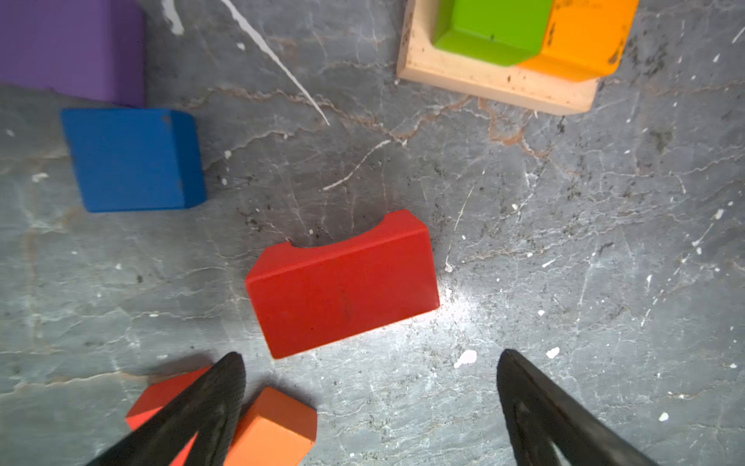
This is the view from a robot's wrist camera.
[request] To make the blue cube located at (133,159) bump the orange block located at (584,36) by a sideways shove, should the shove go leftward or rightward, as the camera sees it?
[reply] Rightward.
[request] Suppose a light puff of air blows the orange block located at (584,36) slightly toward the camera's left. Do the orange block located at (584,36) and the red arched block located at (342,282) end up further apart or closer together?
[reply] Closer together.
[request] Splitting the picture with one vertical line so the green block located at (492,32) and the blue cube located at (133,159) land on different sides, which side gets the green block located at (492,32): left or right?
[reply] Right.
